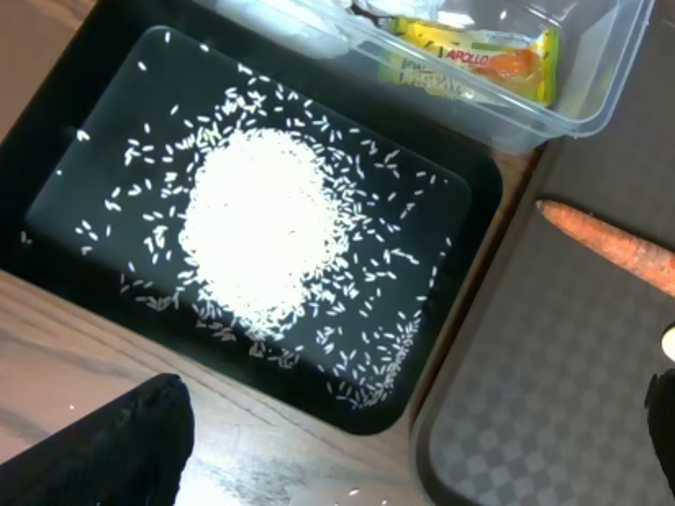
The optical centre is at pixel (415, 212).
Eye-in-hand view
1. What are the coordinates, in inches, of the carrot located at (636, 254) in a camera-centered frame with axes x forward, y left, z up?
[14.8, -6.1, -1.2]
